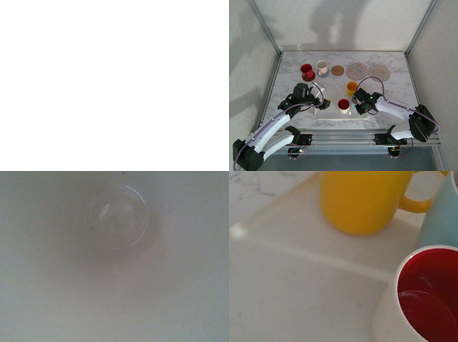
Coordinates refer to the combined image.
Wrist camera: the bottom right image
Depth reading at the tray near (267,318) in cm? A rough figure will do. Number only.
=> 27
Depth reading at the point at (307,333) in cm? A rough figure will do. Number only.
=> 27
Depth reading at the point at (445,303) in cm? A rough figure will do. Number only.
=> 28
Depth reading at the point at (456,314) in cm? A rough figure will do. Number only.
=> 27
